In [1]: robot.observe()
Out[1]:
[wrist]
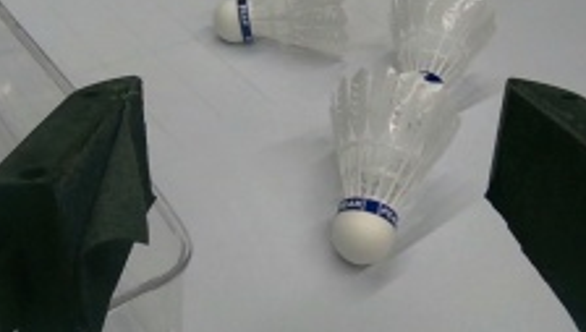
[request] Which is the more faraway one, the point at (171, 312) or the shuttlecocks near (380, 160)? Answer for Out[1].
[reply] the shuttlecocks near (380, 160)
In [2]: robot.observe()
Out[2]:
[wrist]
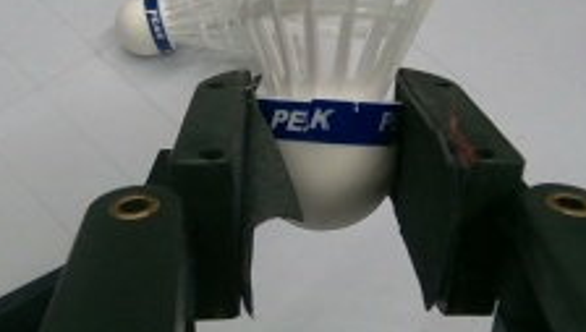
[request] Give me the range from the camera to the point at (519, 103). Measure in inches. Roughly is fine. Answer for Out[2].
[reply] 11 inches
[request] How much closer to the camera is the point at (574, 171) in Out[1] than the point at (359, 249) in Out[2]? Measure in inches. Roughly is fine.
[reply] 5 inches
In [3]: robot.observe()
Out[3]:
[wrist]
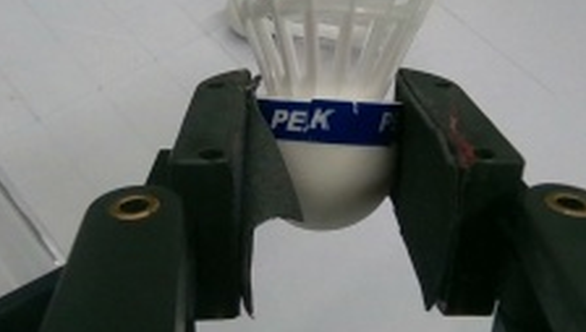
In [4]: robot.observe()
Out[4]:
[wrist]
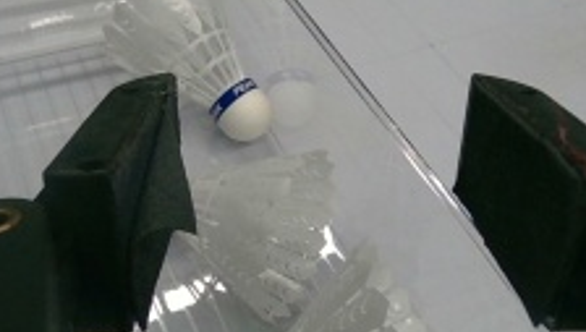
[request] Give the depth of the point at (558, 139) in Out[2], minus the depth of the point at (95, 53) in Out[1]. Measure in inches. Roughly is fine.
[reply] -2 inches
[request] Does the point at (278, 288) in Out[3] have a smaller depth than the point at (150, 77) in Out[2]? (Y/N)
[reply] Y
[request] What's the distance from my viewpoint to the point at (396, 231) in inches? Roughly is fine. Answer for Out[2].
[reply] 9 inches
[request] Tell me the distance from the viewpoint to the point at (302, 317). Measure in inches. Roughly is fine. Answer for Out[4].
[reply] 7 inches
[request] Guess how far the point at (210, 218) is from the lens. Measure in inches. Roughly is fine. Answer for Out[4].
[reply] 8 inches
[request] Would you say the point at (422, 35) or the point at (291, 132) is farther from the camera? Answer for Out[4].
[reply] the point at (422, 35)
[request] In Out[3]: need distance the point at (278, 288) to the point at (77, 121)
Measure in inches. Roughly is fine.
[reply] 4 inches
